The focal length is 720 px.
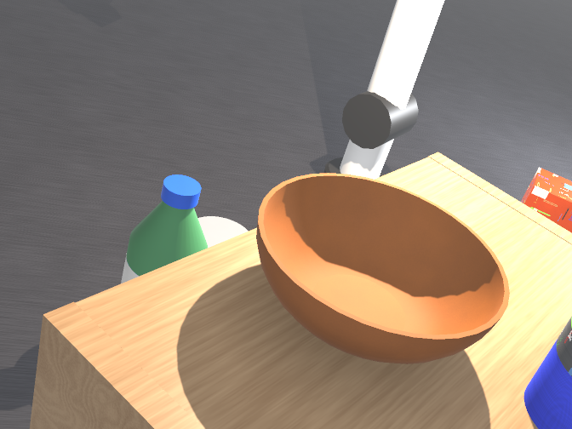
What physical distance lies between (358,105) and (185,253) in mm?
426

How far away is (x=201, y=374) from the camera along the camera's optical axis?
358 millimetres

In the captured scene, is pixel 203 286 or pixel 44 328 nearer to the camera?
pixel 44 328

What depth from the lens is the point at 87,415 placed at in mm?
361

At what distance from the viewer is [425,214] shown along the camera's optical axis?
0.463m

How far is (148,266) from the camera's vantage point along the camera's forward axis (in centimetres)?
58.2

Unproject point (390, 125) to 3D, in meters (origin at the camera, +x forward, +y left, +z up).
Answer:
(0.915, -0.132, 0.113)

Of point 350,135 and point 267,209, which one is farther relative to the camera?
point 350,135

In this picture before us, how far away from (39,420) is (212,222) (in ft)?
1.442

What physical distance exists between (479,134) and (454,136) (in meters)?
0.071

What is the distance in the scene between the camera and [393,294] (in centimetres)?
44.8

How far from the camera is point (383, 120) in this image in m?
0.918

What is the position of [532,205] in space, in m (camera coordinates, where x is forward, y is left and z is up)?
(0.815, -0.280, 0.010)

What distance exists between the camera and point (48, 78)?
1.074 meters

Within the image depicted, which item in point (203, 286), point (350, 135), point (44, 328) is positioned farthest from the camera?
point (350, 135)

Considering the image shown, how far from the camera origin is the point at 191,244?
586mm

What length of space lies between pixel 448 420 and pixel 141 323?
0.167 meters

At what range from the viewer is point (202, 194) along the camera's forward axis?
0.929m

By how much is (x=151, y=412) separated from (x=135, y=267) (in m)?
0.271

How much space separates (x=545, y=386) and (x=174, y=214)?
1.017 feet

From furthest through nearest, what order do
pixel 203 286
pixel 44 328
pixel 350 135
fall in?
pixel 350 135 > pixel 203 286 > pixel 44 328

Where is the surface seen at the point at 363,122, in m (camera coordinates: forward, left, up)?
(0.936, -0.101, 0.120)
